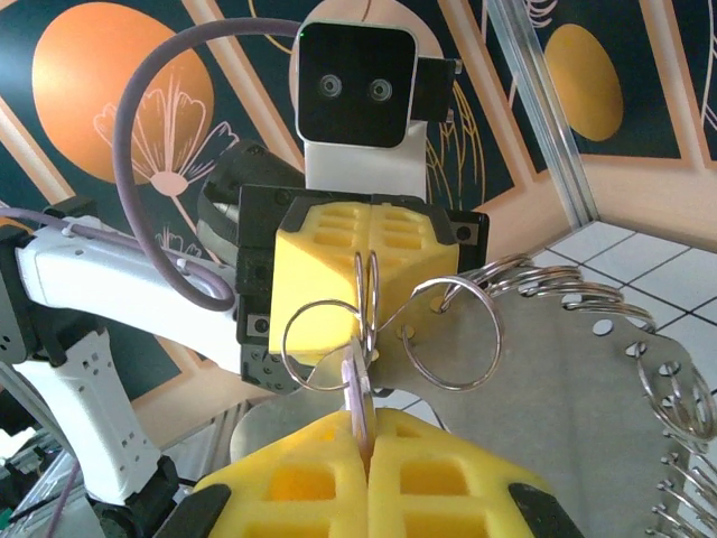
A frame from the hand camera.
Which one is deeper in the image, the spot at (x=385, y=381) or the key near (x=359, y=392)?

The spot at (x=385, y=381).

Work out whether the spot at (x=19, y=253) or the spot at (x=280, y=147) is the more distant one.

The spot at (x=280, y=147).

How much distance separates the camera from the spot at (x=220, y=283) in metres?

0.298 m.

Along the viewing direction, how far away is the spot at (x=126, y=239) in metres?

0.328 m.

am i right that the spot at (x=194, y=494) is further from camera than the spot at (x=138, y=482)

No.

